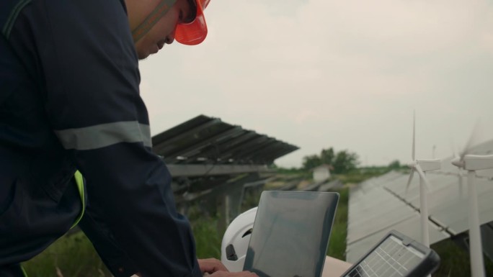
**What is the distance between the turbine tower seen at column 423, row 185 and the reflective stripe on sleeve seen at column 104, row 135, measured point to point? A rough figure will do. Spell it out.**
eighty-six centimetres

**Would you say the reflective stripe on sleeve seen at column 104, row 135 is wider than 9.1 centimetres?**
no

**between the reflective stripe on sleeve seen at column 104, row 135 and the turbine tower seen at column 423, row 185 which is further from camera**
the turbine tower

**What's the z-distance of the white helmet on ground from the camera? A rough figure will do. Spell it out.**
one hundred eighty-six centimetres

